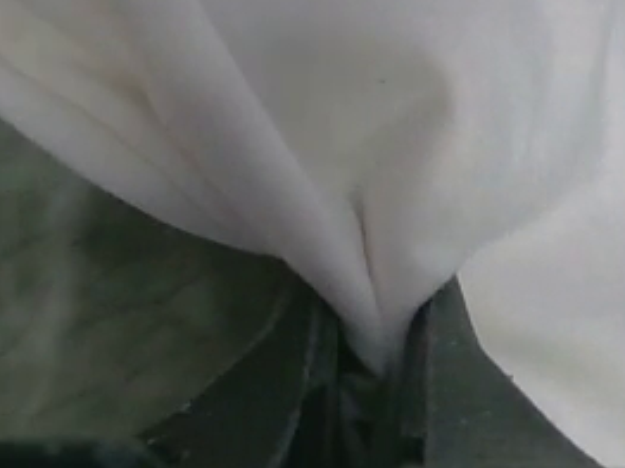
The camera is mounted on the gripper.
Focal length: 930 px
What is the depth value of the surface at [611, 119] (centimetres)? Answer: Relative to the camera, the surface at [611, 119] sits at a depth of 19.9 cm.
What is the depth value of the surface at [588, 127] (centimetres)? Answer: Relative to the camera, the surface at [588, 127] sits at a depth of 19.5 cm.
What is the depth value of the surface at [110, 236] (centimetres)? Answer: Relative to the camera, the surface at [110, 236] sits at a depth of 18.1 cm.
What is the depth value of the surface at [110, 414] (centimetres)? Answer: Relative to the camera, the surface at [110, 414] sits at a depth of 18.7 cm.
